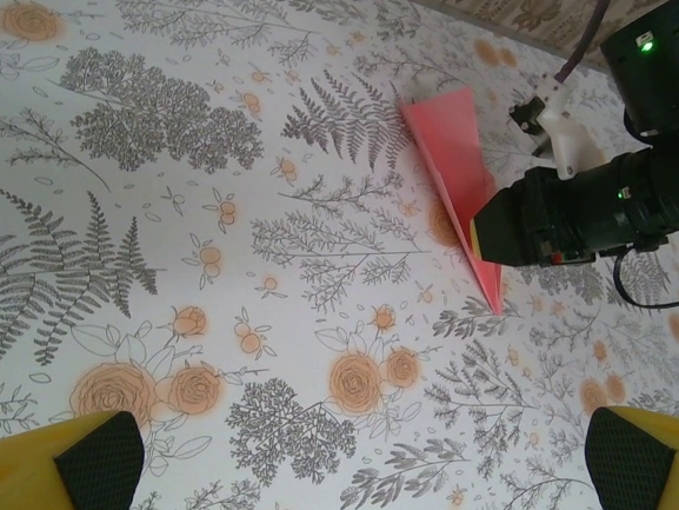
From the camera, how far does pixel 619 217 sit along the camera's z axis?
0.929 ft

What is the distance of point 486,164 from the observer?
47.1 centimetres

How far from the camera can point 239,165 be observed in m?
0.33

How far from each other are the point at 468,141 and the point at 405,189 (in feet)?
0.27

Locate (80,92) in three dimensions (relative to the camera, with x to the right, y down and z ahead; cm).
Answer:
(-16.3, -10.2, 29.3)

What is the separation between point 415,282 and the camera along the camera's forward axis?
0.37 meters

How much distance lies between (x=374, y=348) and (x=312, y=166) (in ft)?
0.48

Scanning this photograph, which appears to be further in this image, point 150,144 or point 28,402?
point 150,144

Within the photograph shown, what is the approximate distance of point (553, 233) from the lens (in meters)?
0.30

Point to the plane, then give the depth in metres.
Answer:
(450, 156), 0.415 metres

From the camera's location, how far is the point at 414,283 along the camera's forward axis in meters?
0.37

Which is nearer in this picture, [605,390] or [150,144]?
[150,144]

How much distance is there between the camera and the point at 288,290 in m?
0.31

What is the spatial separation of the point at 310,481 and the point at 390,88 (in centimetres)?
34.4

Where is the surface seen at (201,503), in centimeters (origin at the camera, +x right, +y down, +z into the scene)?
(-7.4, 13.3, 24.4)

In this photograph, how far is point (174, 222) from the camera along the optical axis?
29.2 cm

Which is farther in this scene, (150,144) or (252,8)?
(252,8)

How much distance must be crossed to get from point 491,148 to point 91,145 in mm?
374
